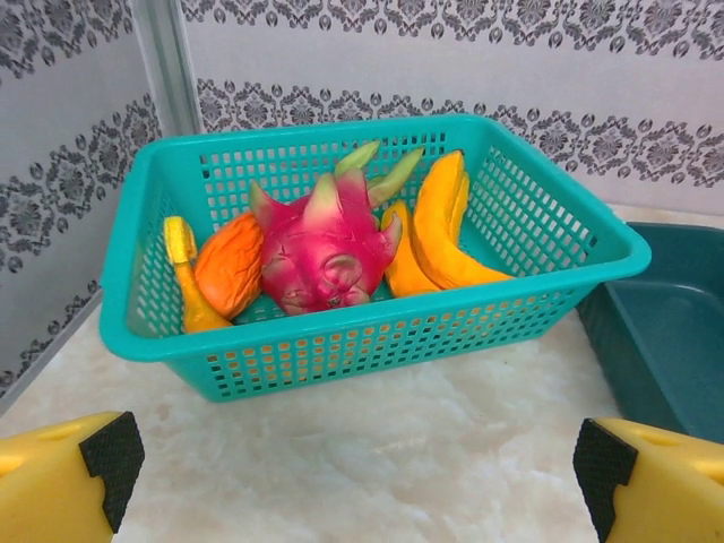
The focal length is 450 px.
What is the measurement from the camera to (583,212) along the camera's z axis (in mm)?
347

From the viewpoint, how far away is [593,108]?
1.573 feet

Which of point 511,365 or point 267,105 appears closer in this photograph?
point 511,365

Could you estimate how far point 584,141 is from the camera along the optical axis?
0.505 m

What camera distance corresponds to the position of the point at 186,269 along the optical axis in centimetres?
32.1

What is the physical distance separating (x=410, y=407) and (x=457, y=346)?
0.059 metres

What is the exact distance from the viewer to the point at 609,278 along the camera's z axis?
0.912 ft

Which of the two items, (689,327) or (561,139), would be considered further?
(561,139)

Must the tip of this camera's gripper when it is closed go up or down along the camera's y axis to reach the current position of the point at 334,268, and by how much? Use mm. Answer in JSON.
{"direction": "up", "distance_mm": 39}

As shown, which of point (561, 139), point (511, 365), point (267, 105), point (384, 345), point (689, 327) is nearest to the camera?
point (384, 345)

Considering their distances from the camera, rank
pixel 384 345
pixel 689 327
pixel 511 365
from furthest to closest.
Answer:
pixel 689 327
pixel 511 365
pixel 384 345

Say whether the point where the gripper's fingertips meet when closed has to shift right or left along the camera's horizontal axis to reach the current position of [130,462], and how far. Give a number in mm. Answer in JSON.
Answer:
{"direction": "left", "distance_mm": 47}

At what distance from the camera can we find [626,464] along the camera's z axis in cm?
7.8

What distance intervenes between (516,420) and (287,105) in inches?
16.89

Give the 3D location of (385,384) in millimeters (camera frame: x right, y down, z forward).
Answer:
(23, 82, 338)

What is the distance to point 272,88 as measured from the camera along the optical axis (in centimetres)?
52.9

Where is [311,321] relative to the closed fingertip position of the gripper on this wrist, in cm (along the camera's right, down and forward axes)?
(-2.4, -0.9, 14.7)

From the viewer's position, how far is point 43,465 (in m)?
0.068

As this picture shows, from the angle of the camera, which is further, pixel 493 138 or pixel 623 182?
pixel 623 182

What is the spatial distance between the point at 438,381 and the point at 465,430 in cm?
4.3

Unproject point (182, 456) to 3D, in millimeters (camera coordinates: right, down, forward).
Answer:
(-113, 119, 291)

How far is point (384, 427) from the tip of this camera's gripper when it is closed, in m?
0.230

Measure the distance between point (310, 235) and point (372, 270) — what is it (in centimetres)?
5.4

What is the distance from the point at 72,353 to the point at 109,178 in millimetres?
203

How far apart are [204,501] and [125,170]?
372 millimetres

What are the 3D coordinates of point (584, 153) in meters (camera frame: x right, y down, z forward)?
(0.266, -0.141, 0.512)

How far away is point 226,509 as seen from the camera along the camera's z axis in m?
0.266
